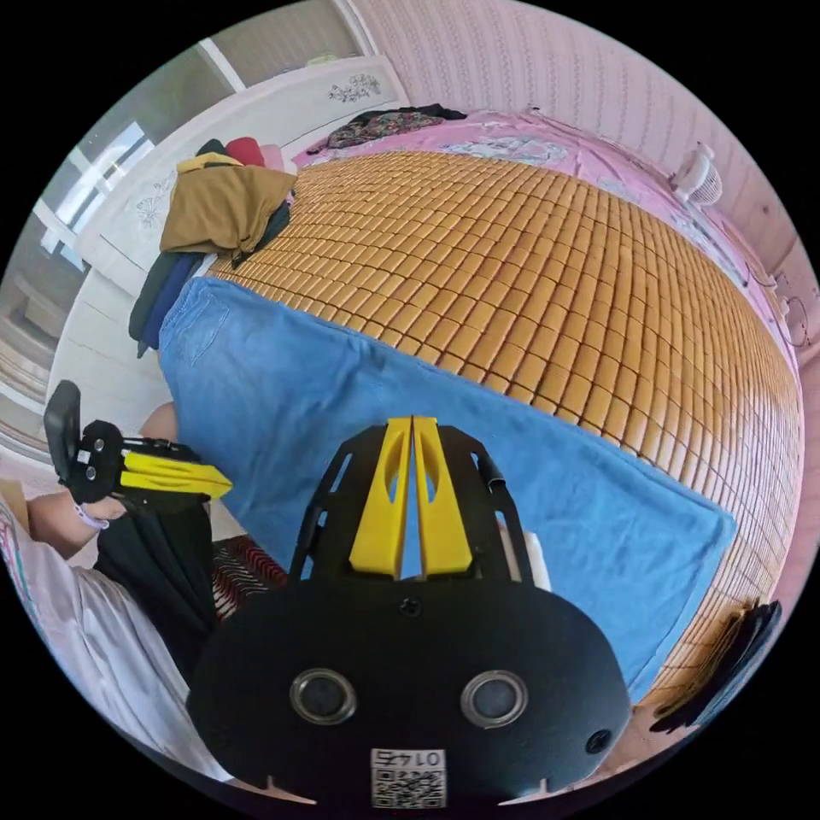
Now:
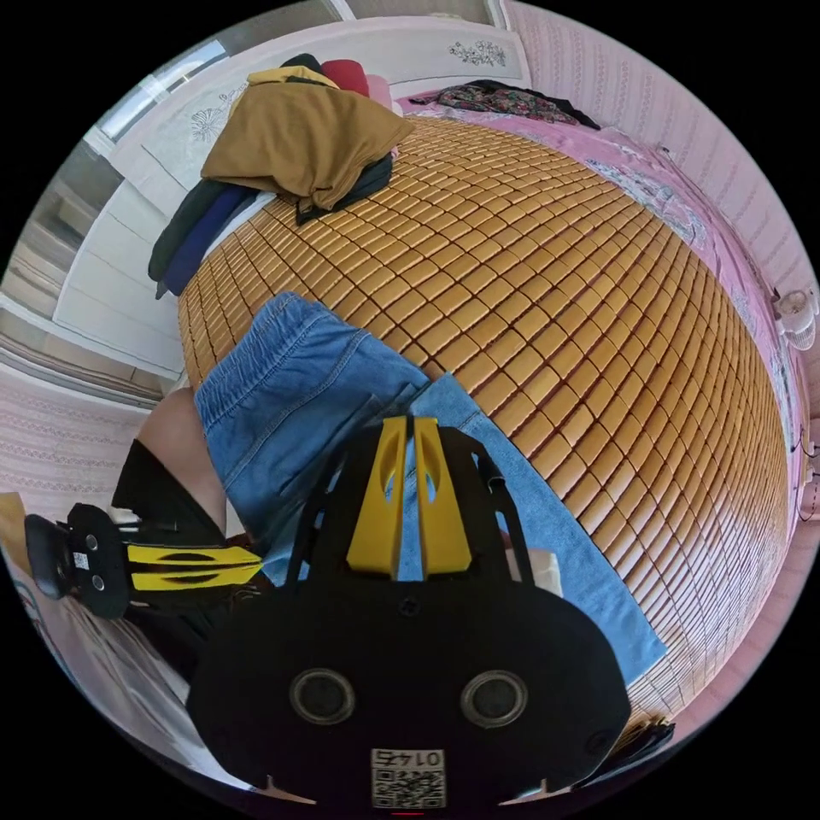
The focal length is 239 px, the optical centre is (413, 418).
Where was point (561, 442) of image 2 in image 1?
[410, 308]
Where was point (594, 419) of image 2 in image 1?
[437, 288]
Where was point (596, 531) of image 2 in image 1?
[470, 356]
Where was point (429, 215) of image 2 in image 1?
[312, 231]
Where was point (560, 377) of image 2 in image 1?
[402, 275]
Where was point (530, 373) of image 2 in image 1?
[379, 282]
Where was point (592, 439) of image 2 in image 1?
[438, 299]
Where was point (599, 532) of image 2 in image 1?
[473, 356]
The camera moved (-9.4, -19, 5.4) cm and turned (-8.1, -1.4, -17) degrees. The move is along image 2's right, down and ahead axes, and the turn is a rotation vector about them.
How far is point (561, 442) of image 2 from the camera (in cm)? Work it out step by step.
Match in image 1: (410, 308)
Lens distortion: too large to triangulate
Depth: about 20.3 cm
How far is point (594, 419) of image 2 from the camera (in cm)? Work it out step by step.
Match in image 1: (437, 288)
Lens distortion: too large to triangulate
Depth: about 20.3 cm
